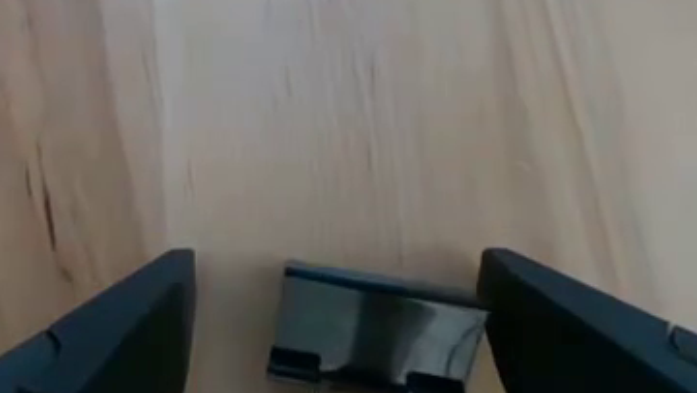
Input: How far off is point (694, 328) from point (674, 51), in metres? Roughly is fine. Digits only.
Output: 0.05
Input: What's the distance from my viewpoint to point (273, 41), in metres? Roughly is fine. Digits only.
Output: 0.11
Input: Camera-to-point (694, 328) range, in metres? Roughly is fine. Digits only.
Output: 0.11
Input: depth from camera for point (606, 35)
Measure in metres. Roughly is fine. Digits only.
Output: 0.12
